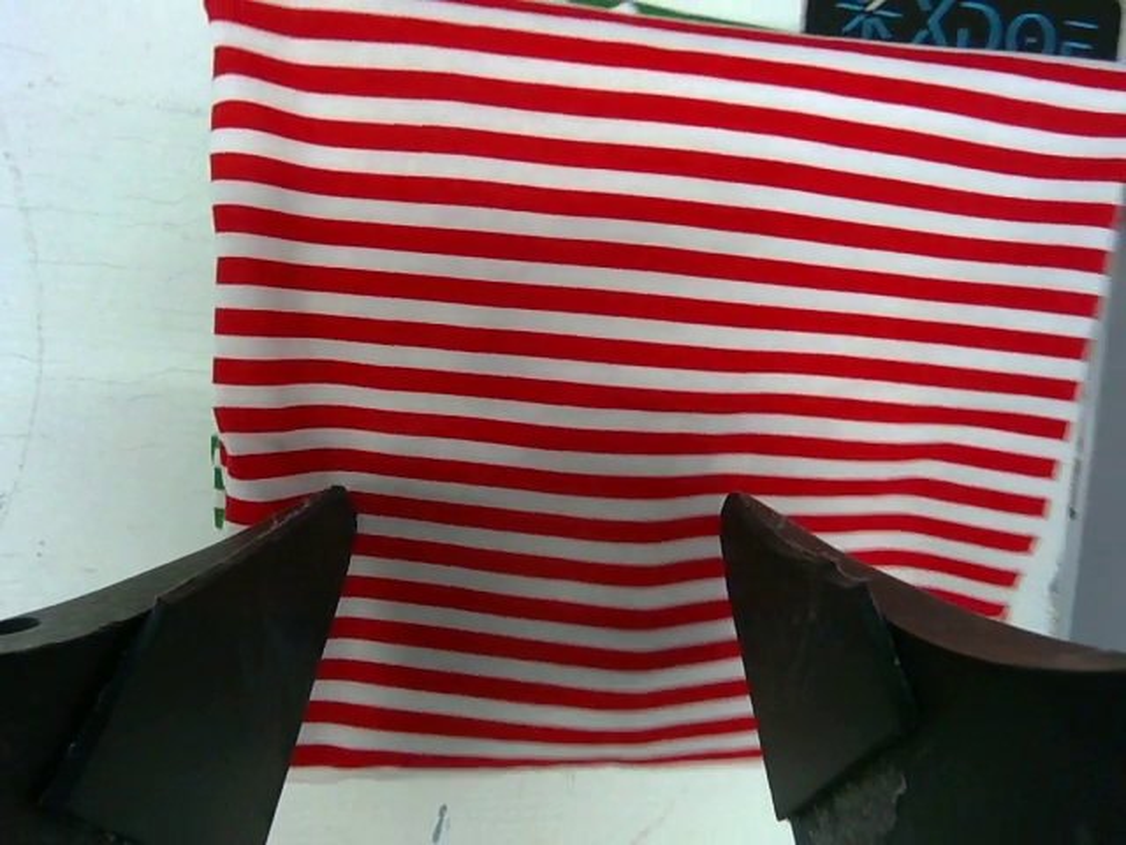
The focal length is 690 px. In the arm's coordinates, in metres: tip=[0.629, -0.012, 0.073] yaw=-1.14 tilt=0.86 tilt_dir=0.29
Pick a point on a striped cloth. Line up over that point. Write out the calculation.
Striped cloth: at (572, 273)
Going straight down, the gripper lands at: (514, 485)
Gap right in the image ≈ 0.015 m
Gap up in the image ≈ 0.059 m
Image right, in the arm's axes = (cos(yaw), sin(yaw)) = (cos(-1.14), sin(-1.14)) = (0.418, -0.909)
Image up, in the arm's axes = (-sin(yaw), cos(yaw)) = (0.909, 0.418)
Move = gap right × image right + gap up × image up = 0.015 × (0.418, -0.909) + 0.059 × (0.909, 0.418) = (0.060, 0.011) m
New position = tip + move = (0.629, -0.012) + (0.060, 0.011) = (0.689, -0.001) m
Length of the move = √(0.060² + 0.011²) = 0.061 m
Already lined up (within 0.02 m)? 0.061 ≥ 0.02, so no
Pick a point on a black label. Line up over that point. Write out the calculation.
Black label: at (1058, 34)
Going straight down, the gripper lands at: (514, 485)
Gap right in the image ≈ 0.172 m
Gap up in the image ≈ 0.141 m
Image right, in the arm's axes = (cos(yaw), sin(yaw)) = (cos(-1.14), sin(-1.14)) = (0.418, -0.909)
Image up, in the arm's axes = (-sin(yaw), cos(yaw)) = (0.909, 0.418)
Move = gap right × image right + gap up × image up = 0.172 × (0.418, -0.909) + 0.141 × (0.909, 0.418) = (0.200, -0.097) m
New position = tip + move = (0.629, -0.012) + (0.200, -0.097) = (0.829, -0.109) m
Length of the move = √(0.200² + (-0.097)²) = 0.222 m
Already lined up (within 0.02 m)? 0.222 ≥ 0.02, so no
